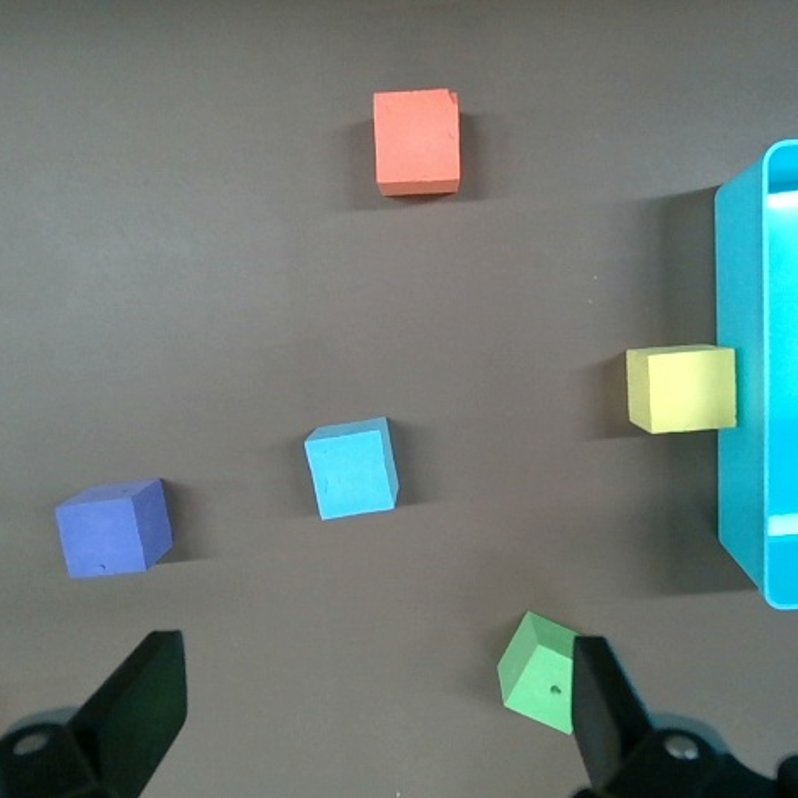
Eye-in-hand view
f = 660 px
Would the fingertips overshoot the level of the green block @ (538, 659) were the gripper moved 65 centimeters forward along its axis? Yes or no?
Yes.

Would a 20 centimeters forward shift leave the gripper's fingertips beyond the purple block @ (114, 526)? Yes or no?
No.

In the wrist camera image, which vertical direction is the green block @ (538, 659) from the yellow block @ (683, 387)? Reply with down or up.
Down.

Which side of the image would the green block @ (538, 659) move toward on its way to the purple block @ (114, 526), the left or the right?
Left.

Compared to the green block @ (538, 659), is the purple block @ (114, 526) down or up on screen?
Up.

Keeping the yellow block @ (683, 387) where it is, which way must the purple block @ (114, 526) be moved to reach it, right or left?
Right.

